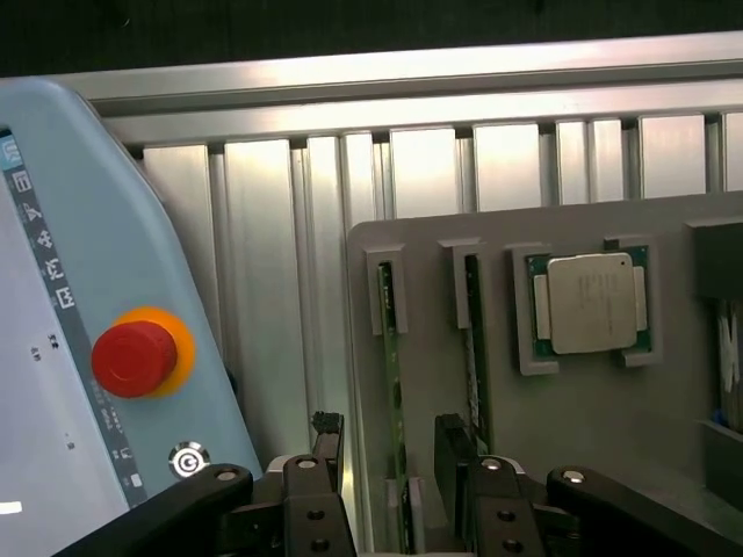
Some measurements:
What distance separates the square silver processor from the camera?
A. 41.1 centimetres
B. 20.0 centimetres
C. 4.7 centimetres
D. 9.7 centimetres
B
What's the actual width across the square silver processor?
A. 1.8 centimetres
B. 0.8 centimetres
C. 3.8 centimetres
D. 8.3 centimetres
C
